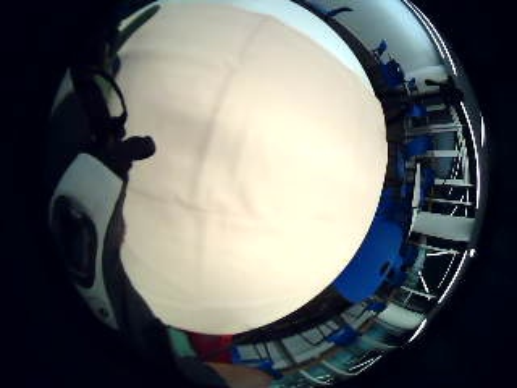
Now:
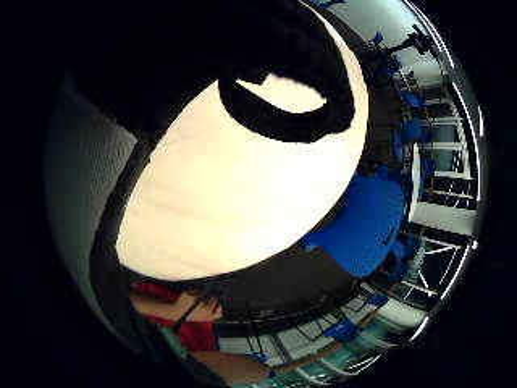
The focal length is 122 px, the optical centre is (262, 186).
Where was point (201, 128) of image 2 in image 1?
[246, 265]
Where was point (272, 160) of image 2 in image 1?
[304, 270]
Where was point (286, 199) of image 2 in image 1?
[310, 286]
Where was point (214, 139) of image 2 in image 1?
[259, 271]
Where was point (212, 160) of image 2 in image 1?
[258, 283]
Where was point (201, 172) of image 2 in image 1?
[249, 291]
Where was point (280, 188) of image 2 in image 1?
[307, 282]
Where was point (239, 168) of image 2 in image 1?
[279, 282]
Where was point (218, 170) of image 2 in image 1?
[263, 287]
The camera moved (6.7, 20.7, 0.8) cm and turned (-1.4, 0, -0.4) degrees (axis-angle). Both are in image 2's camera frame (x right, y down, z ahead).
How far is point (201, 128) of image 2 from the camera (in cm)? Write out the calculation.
Same point in image 1: (246, 265)
Lens distortion: too large to triangulate
Depth by eye ≈ 16.2 cm
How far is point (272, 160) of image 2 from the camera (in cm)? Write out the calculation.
Same point in image 1: (304, 270)
Lens distortion: too large to triangulate
Depth by eye ≈ 20.3 cm
